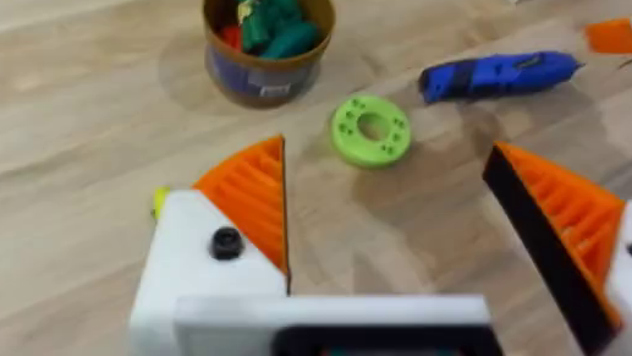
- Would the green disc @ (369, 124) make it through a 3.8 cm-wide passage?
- No.
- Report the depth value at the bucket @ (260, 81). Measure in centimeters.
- 48.1 cm.
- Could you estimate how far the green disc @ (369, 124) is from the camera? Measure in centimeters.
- 52.5 cm.
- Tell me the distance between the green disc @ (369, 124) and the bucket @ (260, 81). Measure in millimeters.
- 141 mm.
